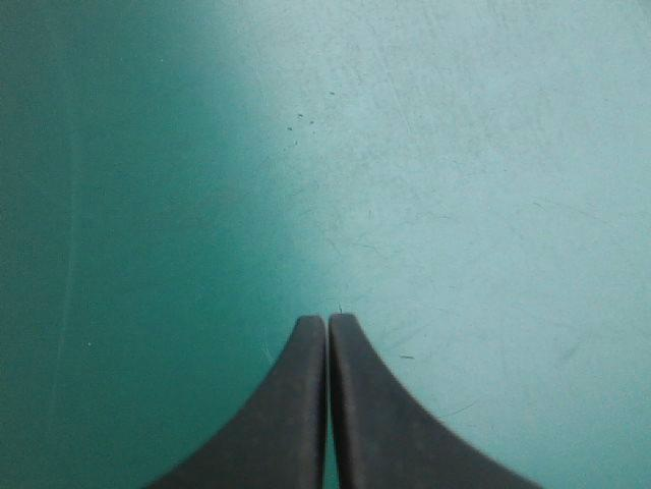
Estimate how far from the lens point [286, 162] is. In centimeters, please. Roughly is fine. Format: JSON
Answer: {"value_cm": 36}
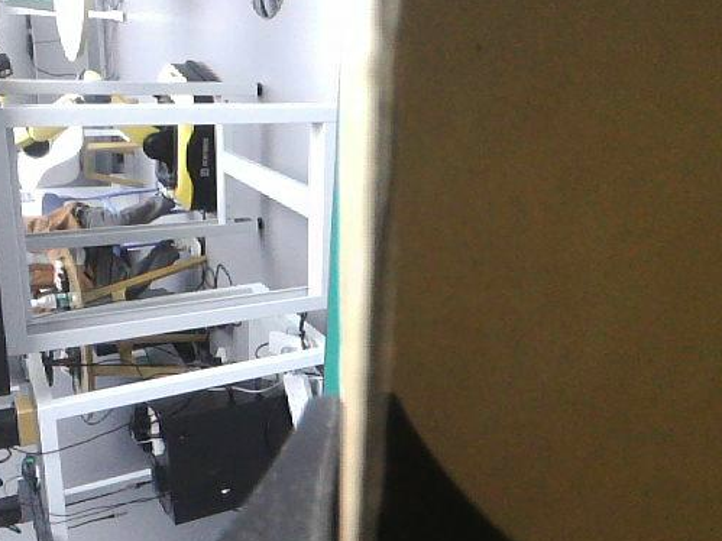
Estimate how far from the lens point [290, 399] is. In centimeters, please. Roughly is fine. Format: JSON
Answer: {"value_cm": 266}
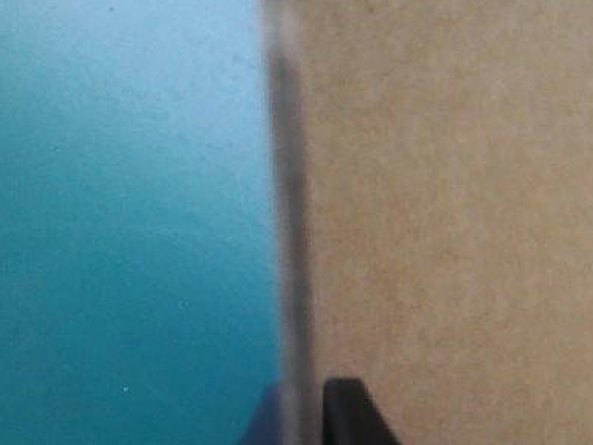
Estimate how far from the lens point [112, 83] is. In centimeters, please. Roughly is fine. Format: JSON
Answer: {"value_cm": 38}
